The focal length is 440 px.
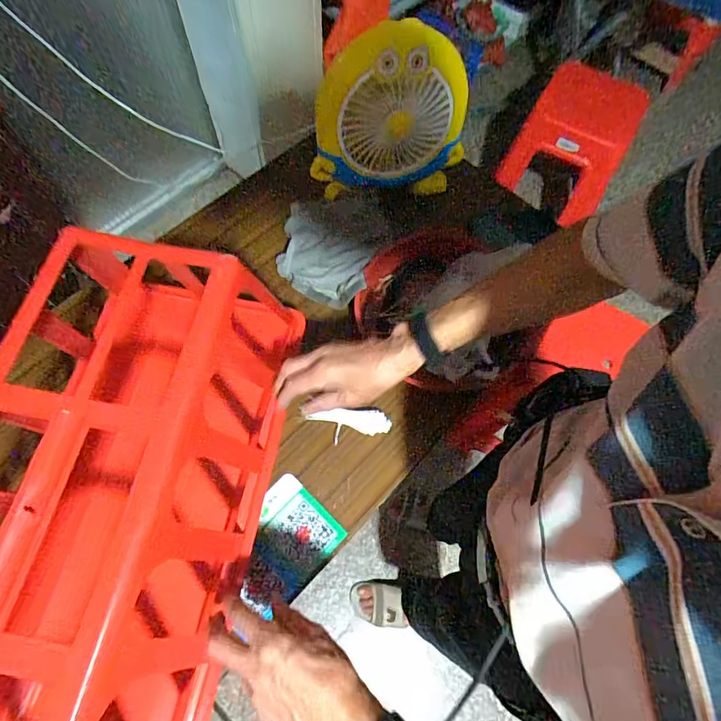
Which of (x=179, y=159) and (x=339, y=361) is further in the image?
(x=179, y=159)

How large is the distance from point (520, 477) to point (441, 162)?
0.618 metres

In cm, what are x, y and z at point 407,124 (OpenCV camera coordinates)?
(7.6, -38.2, 71.1)

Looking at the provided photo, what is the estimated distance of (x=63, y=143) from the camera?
1.353m

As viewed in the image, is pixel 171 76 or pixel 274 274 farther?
pixel 171 76

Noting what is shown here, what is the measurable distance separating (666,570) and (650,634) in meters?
0.035

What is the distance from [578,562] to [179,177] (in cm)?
185.0

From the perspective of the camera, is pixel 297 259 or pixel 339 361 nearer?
pixel 339 361

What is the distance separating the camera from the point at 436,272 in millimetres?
727

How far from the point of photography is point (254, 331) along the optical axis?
0.662 meters

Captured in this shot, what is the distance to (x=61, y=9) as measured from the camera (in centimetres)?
110.3

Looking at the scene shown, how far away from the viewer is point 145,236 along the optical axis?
1704mm

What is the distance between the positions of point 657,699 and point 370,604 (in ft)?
3.544

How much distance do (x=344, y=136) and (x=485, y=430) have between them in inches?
20.47

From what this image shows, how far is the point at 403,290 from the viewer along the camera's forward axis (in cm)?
74.4

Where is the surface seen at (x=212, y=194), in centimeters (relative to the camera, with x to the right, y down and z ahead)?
(-60.8, -68.1, 179.6)

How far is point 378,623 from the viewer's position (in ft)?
3.822

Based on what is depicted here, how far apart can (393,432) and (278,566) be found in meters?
0.236

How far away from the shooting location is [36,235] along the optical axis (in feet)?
4.876

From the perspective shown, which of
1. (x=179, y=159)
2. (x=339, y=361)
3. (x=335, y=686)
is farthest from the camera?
(x=179, y=159)

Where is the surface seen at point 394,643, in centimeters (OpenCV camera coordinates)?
(9.1, 76.4, 118.2)

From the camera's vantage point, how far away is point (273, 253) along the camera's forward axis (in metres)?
0.728

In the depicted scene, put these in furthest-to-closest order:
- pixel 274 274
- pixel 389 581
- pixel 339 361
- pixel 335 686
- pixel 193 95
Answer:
pixel 193 95
pixel 389 581
pixel 274 274
pixel 339 361
pixel 335 686
